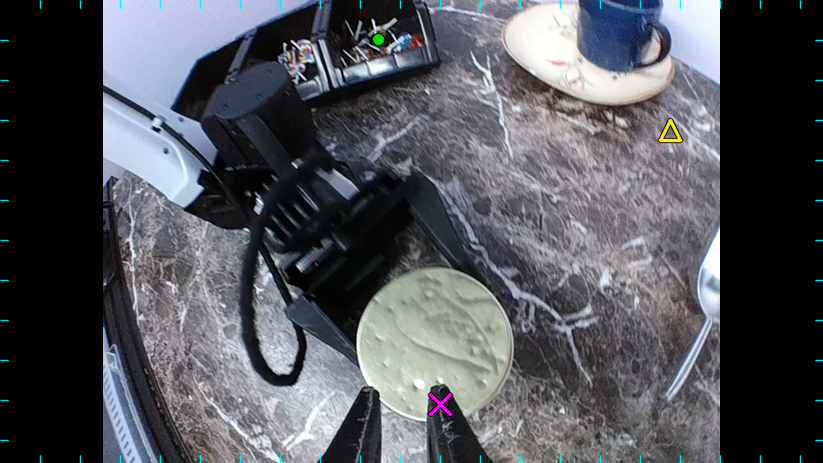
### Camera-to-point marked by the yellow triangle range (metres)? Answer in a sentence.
The point marked by the yellow triangle is at a depth of 0.246 metres.

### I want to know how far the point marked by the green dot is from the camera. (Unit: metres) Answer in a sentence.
From the viewpoint of this photo, the point marked by the green dot is 0.392 metres away.

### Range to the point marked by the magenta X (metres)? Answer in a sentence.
The point marked by the magenta X lies at roughly 0.080 metres from the camera.

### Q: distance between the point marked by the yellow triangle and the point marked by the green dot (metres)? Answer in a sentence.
The distance separating the point marked by the yellow triangle and the point marked by the green dot is roughly 0.370 metres.

